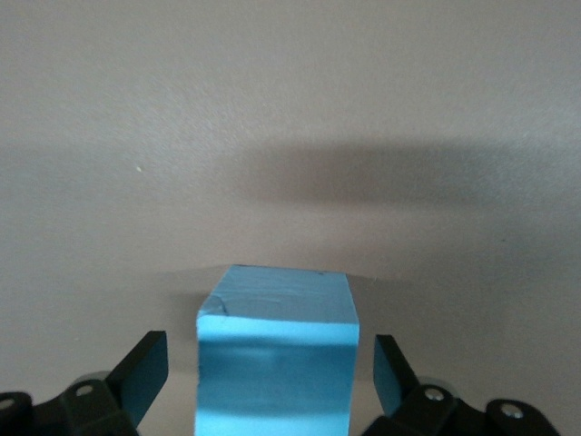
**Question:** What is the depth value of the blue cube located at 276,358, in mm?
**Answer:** 125 millimetres.

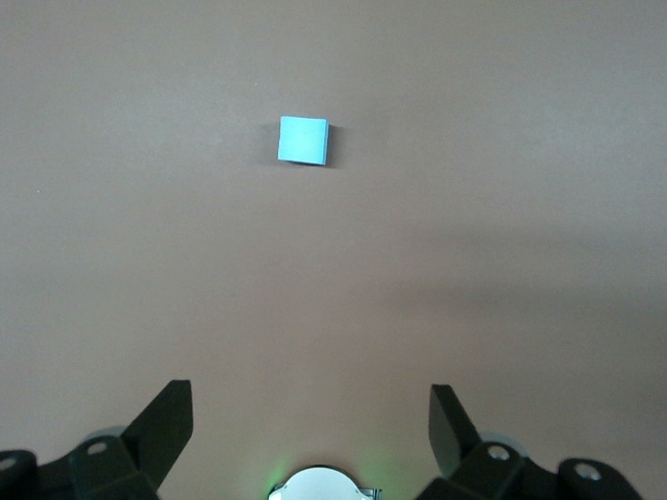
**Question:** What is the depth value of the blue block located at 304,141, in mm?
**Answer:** 541 millimetres.

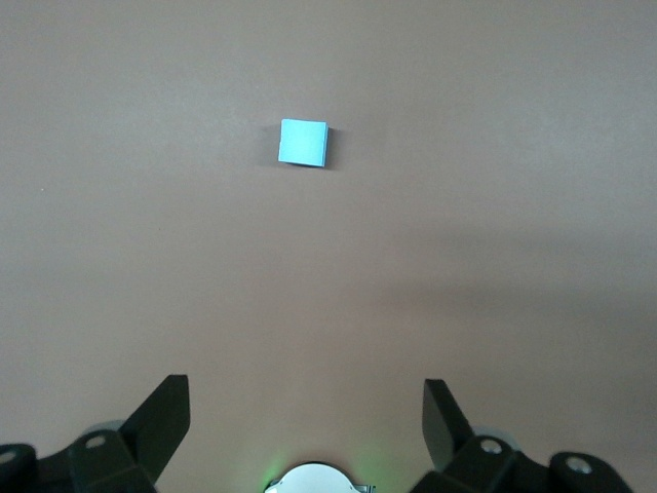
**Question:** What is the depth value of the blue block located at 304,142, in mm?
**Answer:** 546 millimetres.

